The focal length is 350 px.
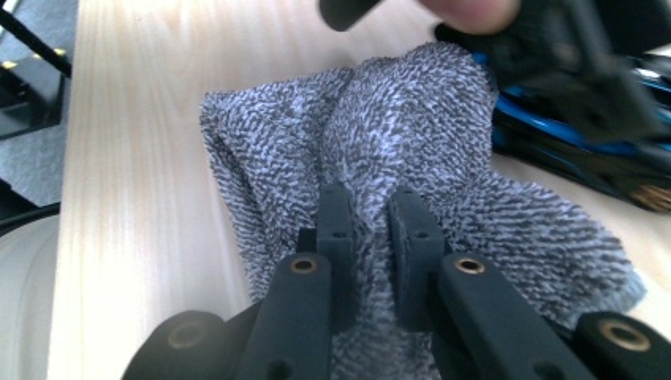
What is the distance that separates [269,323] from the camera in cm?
5.4

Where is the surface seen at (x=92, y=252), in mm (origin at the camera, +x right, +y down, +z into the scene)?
(-122, 32, 172)

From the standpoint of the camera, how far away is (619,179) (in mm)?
146

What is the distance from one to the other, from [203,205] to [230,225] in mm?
20

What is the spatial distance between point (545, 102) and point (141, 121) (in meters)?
0.215

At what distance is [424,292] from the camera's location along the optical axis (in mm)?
77

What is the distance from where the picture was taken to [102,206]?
18.2 cm

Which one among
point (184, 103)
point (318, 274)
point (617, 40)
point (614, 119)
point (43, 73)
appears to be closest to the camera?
point (318, 274)

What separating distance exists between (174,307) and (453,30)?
0.160 metres

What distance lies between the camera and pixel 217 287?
0.159 metres

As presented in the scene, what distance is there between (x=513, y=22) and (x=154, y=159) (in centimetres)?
18.2

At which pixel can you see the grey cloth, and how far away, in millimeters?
(412, 135), 100 millimeters

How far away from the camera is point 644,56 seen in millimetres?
152

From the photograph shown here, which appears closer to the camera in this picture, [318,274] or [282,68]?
[318,274]

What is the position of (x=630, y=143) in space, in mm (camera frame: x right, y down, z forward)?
(119, -19, 138)

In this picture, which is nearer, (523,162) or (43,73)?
(523,162)

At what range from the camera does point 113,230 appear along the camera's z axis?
17.6 centimetres

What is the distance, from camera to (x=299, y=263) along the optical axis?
71mm
